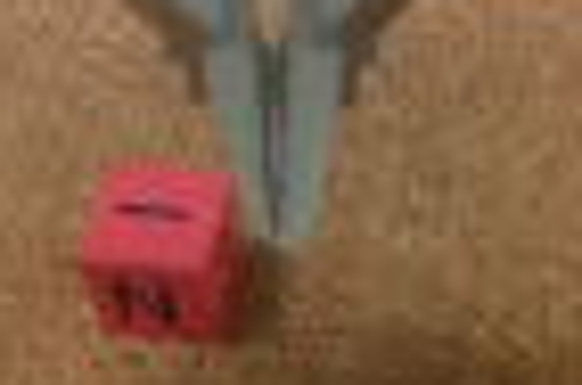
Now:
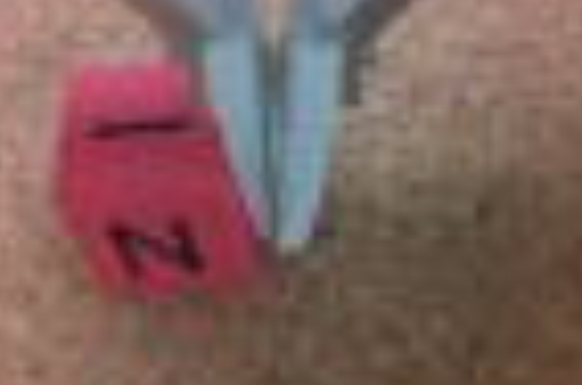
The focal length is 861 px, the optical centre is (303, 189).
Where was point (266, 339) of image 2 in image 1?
[42, 370]
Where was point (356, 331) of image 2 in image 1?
[111, 359]
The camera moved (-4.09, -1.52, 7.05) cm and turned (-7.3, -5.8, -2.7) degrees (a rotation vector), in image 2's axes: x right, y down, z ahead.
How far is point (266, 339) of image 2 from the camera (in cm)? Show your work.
Match in image 1: (42, 370)
Lens distortion: small
Corrected for the turn = (42, 370) rotated by (7.3, 5.8, 2.7) degrees = (133, 245)
Parallax in x = 133 - 266 = -133 px
Pixels from centre = 133 - 303 = -170 px
Depth = (focal length * move right - pixels from centre * move ahead) / parallax = (861 * (-4.09) - (-170) * 7.05) / (-133) = (-3521.49 - (-1198.5)) / (-133) = -2322.99 / (-133) = 17.5 cm
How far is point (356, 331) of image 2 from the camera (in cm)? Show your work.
Match in image 1: (111, 359)
Lens distortion: small
Corrected for the turn = (111, 359) rotated by (7.3, 5.8, 2.7) degrees = (198, 238)
Parallax in x = 198 - 356 = -158 px
Pixels from centre = 198 - 303 = -105 px
Depth = (focal length * move right - pixels from centre * move ahead) / parallax = (861 * (-4.09) - (-105) * 7.05) / (-158) = (-3521.49 - (-740.25)) / (-158) = -2781.24 / (-158) = 17.6 cm
